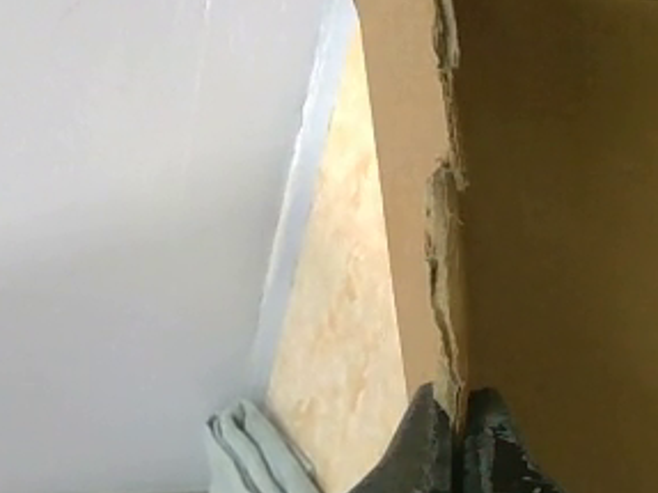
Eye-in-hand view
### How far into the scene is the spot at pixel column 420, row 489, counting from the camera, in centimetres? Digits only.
9.7

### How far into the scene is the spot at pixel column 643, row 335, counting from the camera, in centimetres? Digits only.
20.7

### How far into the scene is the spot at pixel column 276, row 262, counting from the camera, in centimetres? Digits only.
73.9

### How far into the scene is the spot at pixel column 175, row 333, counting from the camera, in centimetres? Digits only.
75.1

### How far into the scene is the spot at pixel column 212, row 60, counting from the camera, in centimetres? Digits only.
64.2

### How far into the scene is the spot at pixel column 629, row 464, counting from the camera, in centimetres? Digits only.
19.8

